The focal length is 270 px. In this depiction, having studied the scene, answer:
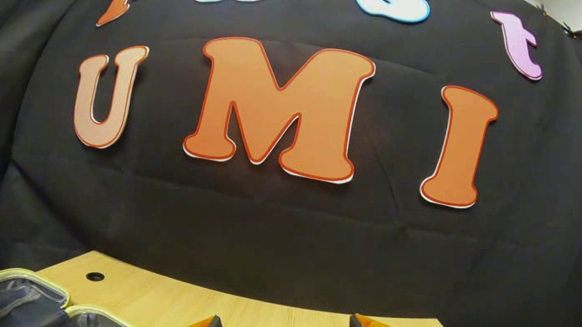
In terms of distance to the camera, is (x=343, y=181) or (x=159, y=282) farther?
(x=159, y=282)

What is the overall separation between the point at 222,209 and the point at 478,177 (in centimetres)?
57.0

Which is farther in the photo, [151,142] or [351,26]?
[151,142]

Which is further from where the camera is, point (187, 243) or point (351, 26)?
point (187, 243)

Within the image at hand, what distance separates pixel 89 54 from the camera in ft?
1.766

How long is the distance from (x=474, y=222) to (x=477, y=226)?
0.018m

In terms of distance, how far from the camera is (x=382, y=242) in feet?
1.698

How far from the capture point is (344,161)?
0.503 m

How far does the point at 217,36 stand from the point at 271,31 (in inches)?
4.60

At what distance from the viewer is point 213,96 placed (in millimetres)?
516

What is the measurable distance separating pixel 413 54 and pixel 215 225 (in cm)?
60.3

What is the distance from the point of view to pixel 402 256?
1.695 feet

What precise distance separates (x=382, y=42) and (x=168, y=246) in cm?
72.1

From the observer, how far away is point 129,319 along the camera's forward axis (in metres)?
0.376

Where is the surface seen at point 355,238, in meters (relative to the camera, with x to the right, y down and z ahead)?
(0.137, 0.174, 0.522)

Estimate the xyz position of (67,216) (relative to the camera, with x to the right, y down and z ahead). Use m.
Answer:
(-0.699, 0.149, 0.593)

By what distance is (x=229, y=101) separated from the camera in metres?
0.514

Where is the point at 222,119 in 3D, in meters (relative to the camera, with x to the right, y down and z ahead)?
(-0.137, -0.103, 0.519)

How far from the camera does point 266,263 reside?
0.550m

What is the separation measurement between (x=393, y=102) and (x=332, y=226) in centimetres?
31.2

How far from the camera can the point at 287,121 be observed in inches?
19.93
